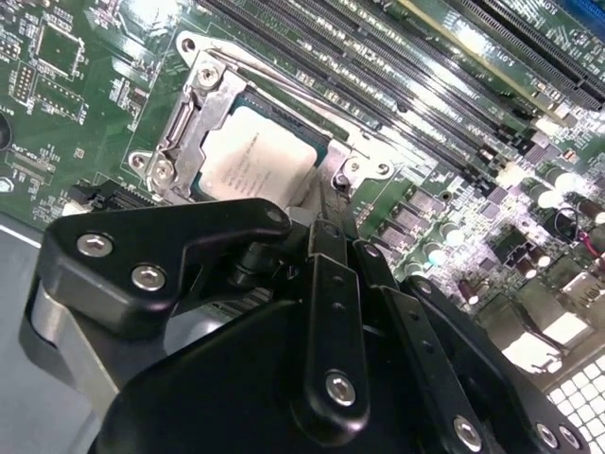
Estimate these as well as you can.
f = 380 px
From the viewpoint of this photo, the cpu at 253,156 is 6.3 inches away.
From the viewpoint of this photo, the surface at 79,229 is 2.8 inches away.
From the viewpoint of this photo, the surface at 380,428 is 2.6 inches away.
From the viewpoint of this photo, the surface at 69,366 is 2.8 inches away.
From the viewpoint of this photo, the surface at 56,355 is 3.0 inches away.
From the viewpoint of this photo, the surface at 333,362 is 2.7 inches away.
